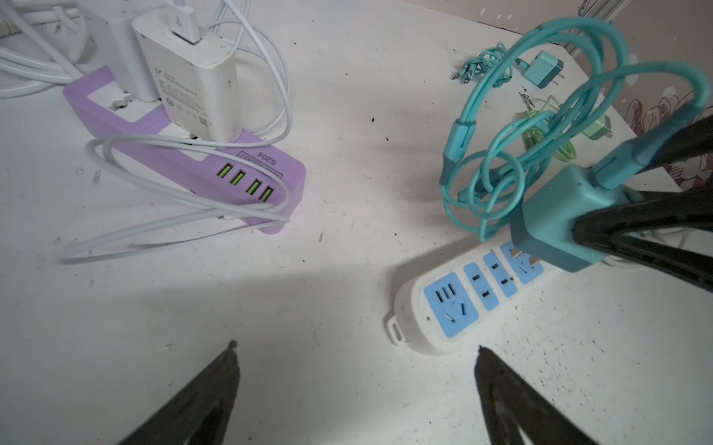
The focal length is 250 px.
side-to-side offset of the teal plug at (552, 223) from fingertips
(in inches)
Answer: 4.0 inches right
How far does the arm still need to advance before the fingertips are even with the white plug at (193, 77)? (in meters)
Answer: about 0.088 meters
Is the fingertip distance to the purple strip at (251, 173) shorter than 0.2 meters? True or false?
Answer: true
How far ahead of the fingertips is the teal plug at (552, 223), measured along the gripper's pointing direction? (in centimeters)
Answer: about 5.0 centimeters
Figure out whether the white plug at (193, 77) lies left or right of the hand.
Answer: left
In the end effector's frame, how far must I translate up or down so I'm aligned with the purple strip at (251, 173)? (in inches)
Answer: 1.4 inches up
